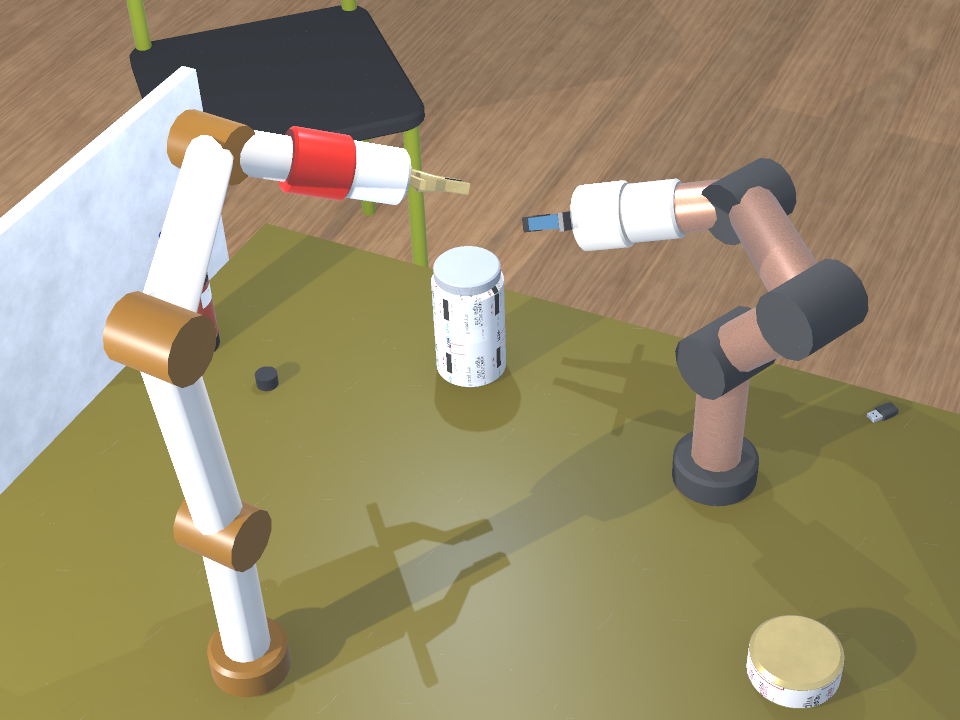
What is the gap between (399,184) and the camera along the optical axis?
145.1cm

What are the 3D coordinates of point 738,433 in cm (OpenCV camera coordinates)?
(25.8, 7.3, 152.5)

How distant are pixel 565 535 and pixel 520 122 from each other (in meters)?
1.938

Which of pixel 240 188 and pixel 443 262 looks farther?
pixel 240 188

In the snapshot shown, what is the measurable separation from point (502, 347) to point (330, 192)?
1.121ft

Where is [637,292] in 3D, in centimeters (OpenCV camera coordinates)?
(29.7, -12.7, 289.1)

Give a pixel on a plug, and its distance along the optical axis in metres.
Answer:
(883, 412), 1.647 metres

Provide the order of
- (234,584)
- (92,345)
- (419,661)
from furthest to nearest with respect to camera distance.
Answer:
(92,345), (419,661), (234,584)

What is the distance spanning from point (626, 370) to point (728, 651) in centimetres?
40.3

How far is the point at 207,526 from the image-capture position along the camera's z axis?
1268 mm

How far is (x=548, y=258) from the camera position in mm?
2979

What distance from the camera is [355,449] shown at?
64.72 inches

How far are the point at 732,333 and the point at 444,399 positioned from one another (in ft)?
1.292

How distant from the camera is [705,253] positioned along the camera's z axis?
297.5 cm

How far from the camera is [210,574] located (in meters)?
1.320

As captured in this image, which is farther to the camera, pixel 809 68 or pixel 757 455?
pixel 809 68

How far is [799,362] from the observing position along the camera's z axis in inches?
107.35

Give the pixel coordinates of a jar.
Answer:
[469,316]

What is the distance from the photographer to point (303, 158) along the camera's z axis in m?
1.408
